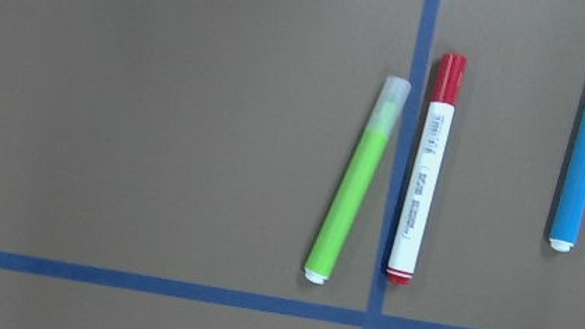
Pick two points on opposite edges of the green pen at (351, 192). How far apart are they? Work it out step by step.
True span ≈ 13.4 cm
Edges: (312, 282), (401, 78)
Apparent span = √((401 − 312)² + (282 − 78)²) = 223 px
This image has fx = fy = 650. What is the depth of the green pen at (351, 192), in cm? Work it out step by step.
Distance = focal length × true span ÷ apparent span = 650 × 13.4 ÷ 223 = 39.1 cm
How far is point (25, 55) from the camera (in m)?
0.368
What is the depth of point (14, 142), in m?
0.370
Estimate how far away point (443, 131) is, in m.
0.392
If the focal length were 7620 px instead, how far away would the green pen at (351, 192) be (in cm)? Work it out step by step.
Distance = focal length × true span ÷ apparent span = 7620 × 13.4 ÷ 223 = 457.9 cm
